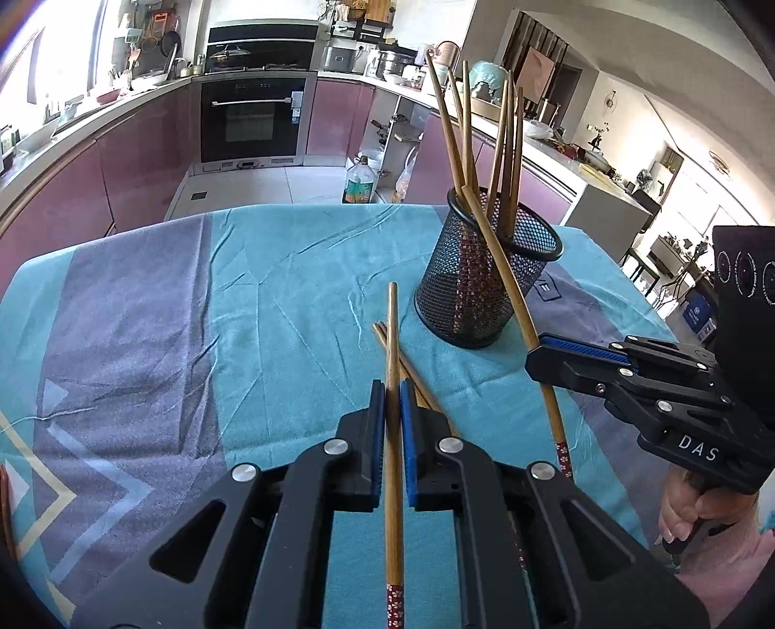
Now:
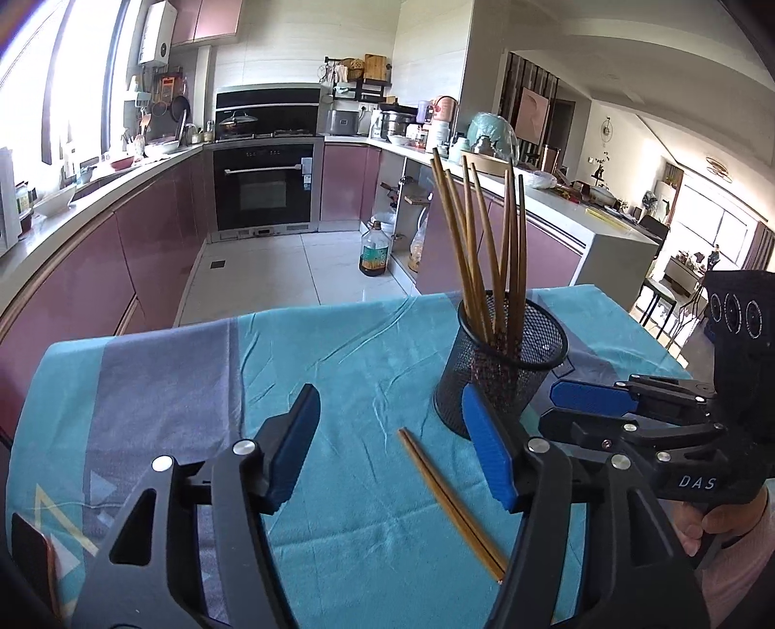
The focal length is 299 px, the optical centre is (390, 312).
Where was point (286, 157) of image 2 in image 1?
[277, 90]
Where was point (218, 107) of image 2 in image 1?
[210, 41]
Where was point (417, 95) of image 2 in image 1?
[419, 39]
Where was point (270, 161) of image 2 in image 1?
[260, 94]
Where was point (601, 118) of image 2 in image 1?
[606, 90]
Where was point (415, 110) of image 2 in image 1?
[415, 52]
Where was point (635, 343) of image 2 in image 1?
[621, 289]
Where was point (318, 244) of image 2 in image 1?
[302, 178]
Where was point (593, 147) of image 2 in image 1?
[594, 116]
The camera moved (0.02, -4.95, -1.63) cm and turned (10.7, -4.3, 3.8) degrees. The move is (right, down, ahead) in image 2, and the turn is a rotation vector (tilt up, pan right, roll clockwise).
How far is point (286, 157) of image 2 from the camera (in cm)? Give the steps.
In image 1: (277, 90)
Lens distortion: too large to triangulate
Depth by eye ≈ 186.8 cm
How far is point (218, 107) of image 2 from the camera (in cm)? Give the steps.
In image 1: (210, 41)
Lens distortion: too large to triangulate
Depth by eye ≈ 169.2 cm
